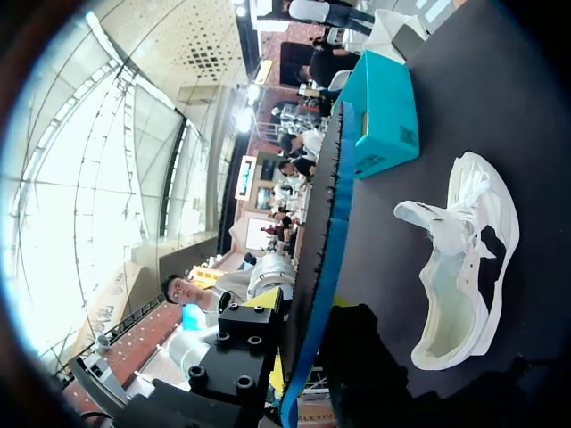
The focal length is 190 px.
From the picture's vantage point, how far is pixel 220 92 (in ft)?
15.174

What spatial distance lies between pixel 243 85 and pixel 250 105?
0.841m

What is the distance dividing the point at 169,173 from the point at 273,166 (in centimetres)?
350.9

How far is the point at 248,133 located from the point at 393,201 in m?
6.755

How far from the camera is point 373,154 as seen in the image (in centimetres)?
41.6

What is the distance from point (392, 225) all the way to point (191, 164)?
6.540 metres

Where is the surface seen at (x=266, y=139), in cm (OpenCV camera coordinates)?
(-114.4, -284.4, 619.9)

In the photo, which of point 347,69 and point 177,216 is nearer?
point 347,69

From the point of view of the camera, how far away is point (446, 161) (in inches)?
10.23

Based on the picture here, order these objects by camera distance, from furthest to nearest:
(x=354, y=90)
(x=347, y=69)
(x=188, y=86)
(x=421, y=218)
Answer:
(x=188, y=86), (x=347, y=69), (x=354, y=90), (x=421, y=218)

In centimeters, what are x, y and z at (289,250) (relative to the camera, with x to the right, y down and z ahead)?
(-14.5, 49.6, 301.4)

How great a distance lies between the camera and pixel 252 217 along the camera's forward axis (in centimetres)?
669.3

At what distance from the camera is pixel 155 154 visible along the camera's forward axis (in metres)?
4.008

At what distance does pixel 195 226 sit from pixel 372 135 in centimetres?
704.1

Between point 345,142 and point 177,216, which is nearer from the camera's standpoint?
point 345,142

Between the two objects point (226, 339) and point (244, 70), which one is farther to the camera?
point (244, 70)

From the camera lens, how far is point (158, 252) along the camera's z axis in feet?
14.287

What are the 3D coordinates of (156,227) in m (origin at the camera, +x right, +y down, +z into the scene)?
(-4.269, 0.252, 4.481)

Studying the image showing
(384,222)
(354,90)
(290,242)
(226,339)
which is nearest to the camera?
(226,339)

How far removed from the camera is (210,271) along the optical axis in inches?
196.75

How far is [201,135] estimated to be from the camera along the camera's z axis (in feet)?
17.418

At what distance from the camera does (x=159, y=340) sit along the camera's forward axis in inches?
79.08

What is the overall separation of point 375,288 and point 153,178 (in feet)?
19.309
